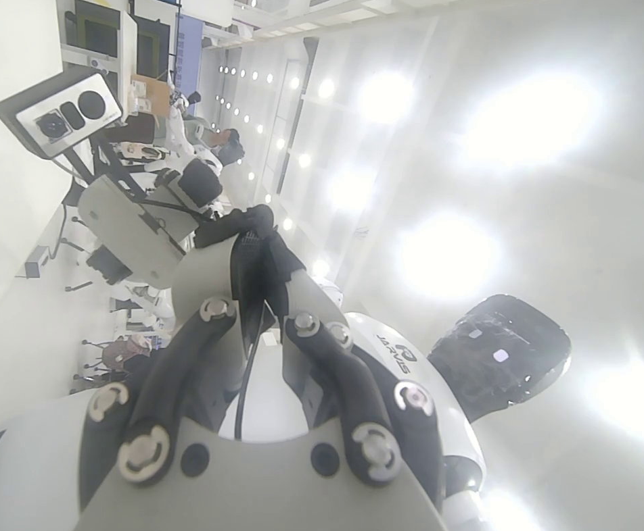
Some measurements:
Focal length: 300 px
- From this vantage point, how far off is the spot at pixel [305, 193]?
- 5.80 m
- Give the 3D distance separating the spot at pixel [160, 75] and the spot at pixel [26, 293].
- 2.11 m
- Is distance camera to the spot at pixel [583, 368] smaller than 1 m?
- no
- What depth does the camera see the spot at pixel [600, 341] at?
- 2.64 m
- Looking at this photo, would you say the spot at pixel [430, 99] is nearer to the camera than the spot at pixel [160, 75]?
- no
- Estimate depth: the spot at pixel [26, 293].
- 1.79 m
